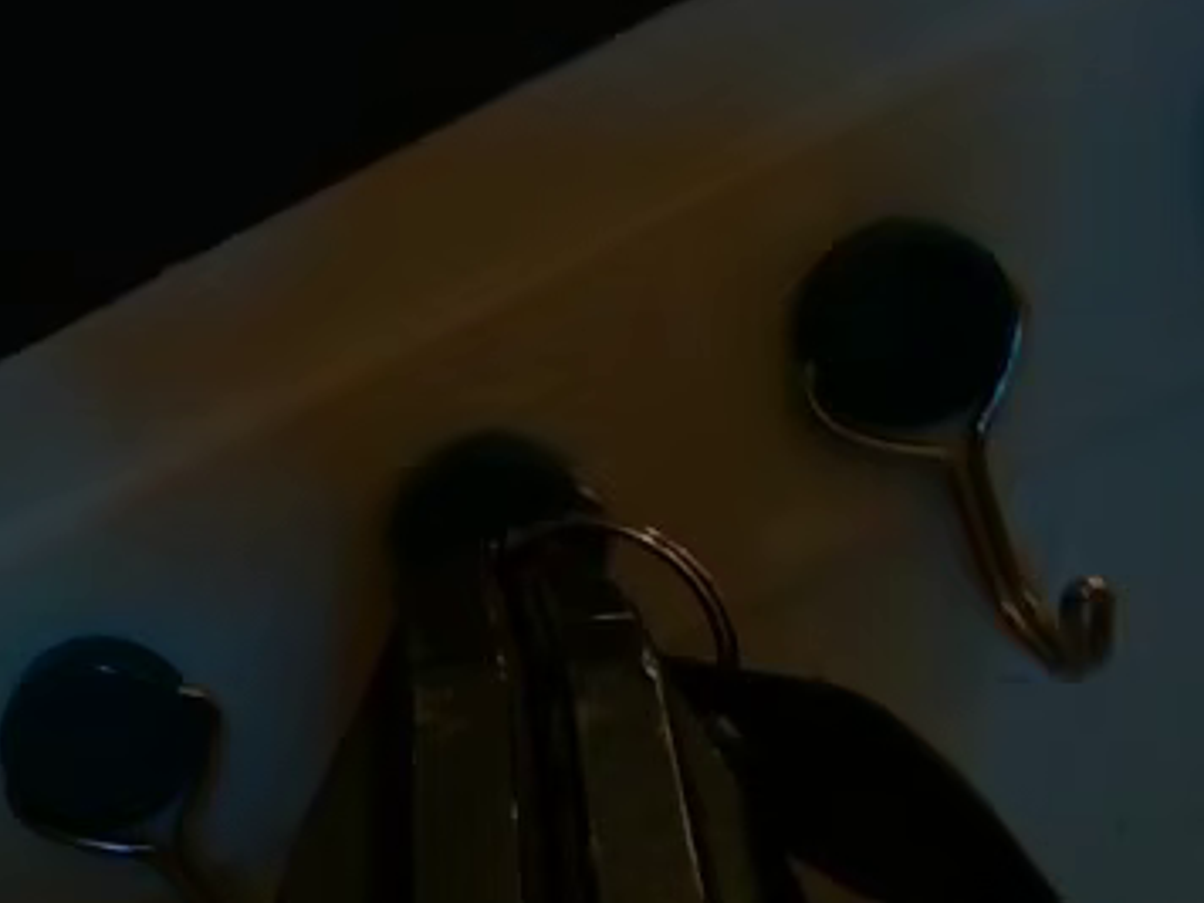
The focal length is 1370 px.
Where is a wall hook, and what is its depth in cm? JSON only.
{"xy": [908, 329], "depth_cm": 12.3}
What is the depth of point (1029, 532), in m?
0.13
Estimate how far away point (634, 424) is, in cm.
12.6
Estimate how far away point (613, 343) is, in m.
0.12
